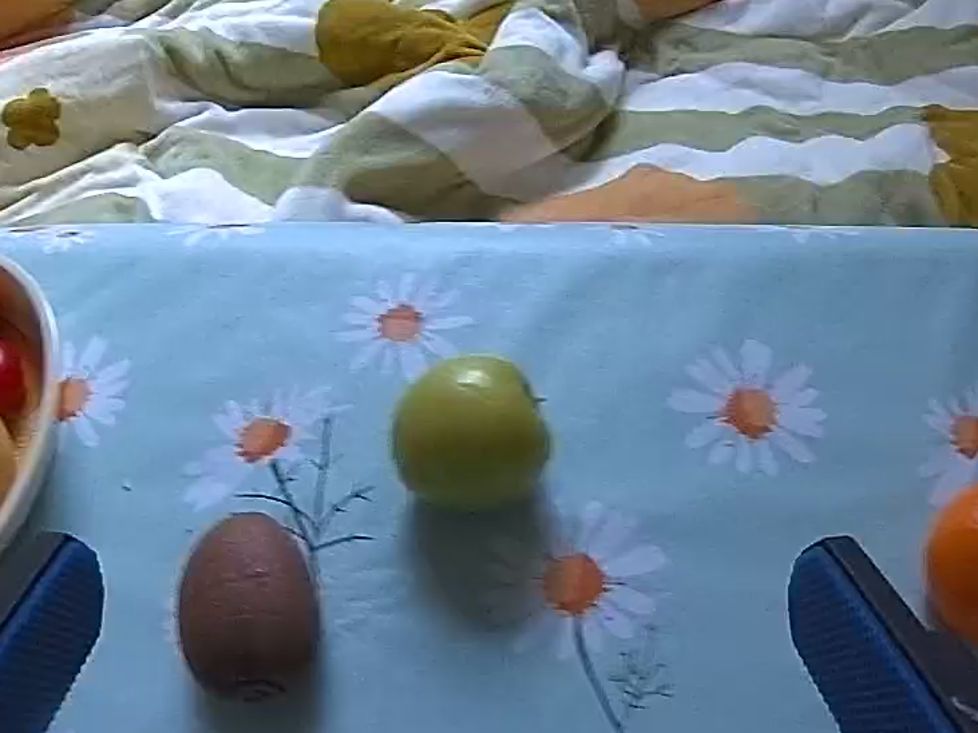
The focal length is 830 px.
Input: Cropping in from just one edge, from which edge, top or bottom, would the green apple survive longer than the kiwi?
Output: bottom
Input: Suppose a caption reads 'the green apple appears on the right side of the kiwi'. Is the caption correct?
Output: yes
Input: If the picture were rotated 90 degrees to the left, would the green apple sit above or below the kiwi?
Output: above
